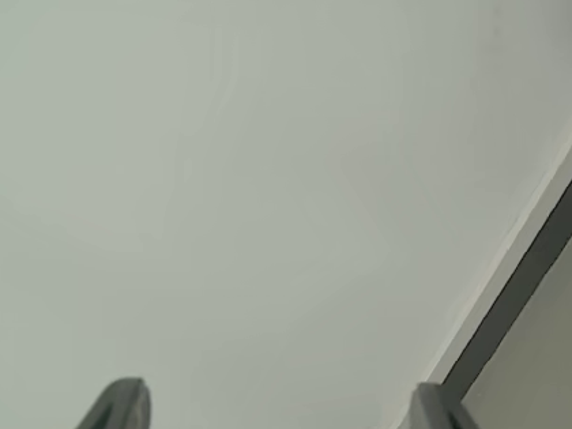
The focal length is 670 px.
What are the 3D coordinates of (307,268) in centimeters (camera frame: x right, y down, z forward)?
(2.3, 6.1, 76.1)

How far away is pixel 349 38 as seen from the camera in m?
0.668

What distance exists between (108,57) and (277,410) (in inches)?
18.13

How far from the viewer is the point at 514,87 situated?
0.705 m

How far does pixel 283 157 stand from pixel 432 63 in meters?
0.169

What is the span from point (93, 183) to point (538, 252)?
19.72 inches

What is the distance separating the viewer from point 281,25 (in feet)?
2.155

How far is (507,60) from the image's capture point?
0.693m

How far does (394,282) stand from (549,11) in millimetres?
313

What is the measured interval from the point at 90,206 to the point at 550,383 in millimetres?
538

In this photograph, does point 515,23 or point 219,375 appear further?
point 219,375

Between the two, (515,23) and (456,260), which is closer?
(515,23)

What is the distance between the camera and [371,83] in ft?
2.254

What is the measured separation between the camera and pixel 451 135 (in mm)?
718

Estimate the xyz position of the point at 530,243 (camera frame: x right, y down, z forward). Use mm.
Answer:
(276, 32, 761)

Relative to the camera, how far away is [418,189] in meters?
0.738

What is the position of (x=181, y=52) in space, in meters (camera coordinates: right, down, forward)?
(-0.097, -0.146, 0.657)

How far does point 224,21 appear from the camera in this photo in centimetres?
65.1

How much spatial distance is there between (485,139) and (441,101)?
0.066 m

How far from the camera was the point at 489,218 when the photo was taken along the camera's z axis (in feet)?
2.497
